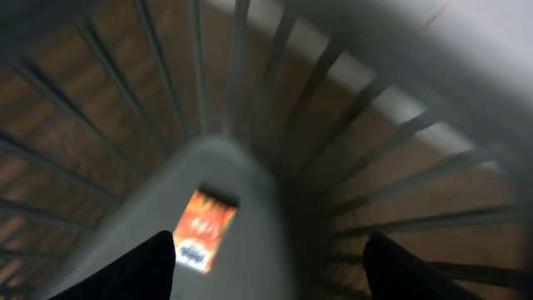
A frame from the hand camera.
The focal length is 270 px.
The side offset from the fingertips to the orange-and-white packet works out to seven centimetres to the left.
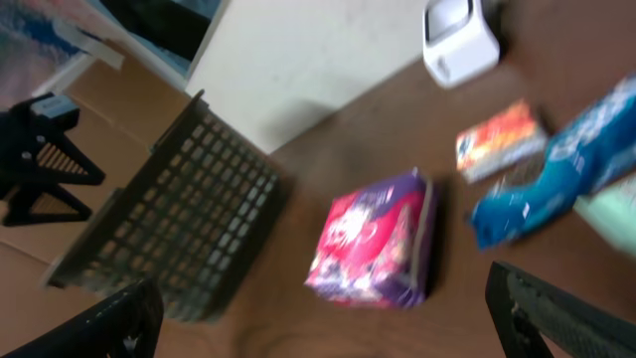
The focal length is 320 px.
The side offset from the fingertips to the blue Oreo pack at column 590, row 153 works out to eighteen centimetres to the right.
